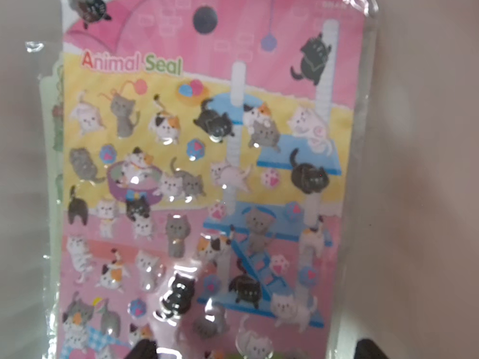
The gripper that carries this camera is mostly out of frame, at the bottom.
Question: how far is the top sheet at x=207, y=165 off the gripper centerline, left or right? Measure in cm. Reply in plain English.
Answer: From here, 1.8 centimeters to the left.

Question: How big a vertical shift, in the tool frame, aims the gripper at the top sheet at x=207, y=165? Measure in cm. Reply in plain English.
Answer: Nudge it 4.1 centimeters up.

